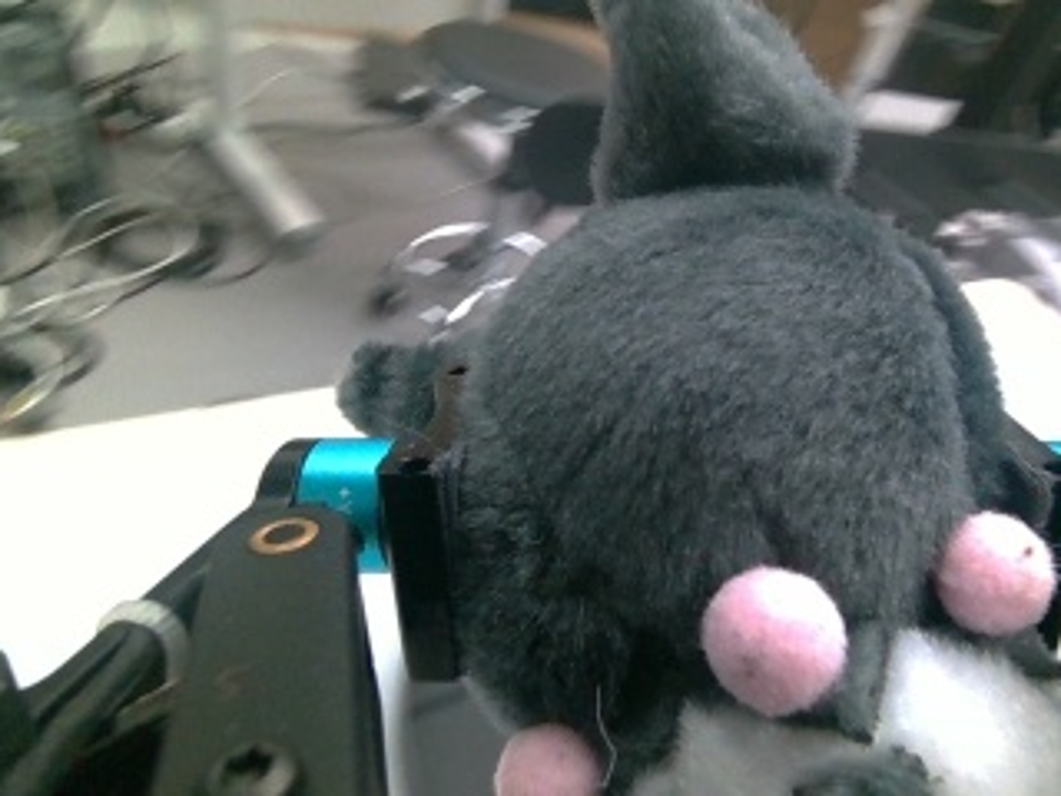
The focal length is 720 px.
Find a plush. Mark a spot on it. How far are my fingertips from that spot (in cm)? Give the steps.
Where the fingertips would meet: pixel (701, 446), depth ≈ 11.4 cm
Plush: pixel (750, 555), depth ≈ 6.9 cm
Ahead = object depth - fingertip depth = 6.9 - 11.4 = -4.5 cm
Right of the fingertips ≈ 0.1 cm
Down from the fingertips ≈ 0.8 cm
Distance = sqrt(ahead^2 + right^2 + down^2) = sqrt((-4.5)^2 + 0.1^2 + 0.8^2) = 4.6 cm
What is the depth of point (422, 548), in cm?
8.1
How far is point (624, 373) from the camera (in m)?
0.074
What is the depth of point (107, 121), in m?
1.443
